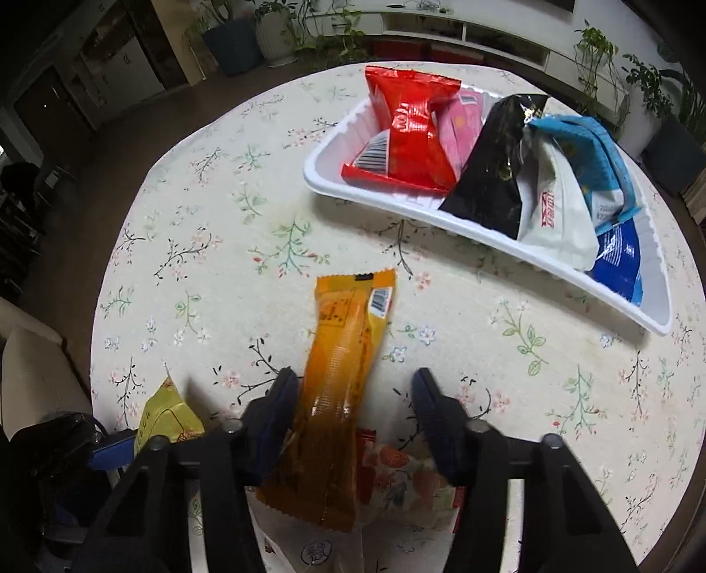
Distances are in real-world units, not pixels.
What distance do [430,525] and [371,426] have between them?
0.063m

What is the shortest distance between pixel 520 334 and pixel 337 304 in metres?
0.099

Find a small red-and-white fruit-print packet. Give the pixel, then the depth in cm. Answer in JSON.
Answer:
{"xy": [406, 467], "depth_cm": 11.0}

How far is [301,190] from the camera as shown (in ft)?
0.580

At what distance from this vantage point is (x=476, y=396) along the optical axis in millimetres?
119

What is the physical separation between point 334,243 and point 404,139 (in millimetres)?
81

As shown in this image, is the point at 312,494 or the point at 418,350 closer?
the point at 312,494

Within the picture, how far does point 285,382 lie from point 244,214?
0.129 m

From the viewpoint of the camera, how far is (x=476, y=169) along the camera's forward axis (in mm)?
130

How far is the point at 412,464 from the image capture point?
110 mm

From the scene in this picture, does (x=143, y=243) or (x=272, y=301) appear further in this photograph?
(x=143, y=243)

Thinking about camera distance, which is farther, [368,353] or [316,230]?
[316,230]

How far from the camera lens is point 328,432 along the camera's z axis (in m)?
0.102

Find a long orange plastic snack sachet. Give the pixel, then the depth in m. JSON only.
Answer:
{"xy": [342, 392], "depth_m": 0.108}

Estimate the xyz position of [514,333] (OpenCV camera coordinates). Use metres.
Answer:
(0.087, 0.015, 0.127)

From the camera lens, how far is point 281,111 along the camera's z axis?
0.228m

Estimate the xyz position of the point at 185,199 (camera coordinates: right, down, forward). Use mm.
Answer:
(-148, -94, 191)

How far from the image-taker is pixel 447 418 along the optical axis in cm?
8.2

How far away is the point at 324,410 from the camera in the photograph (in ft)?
0.346
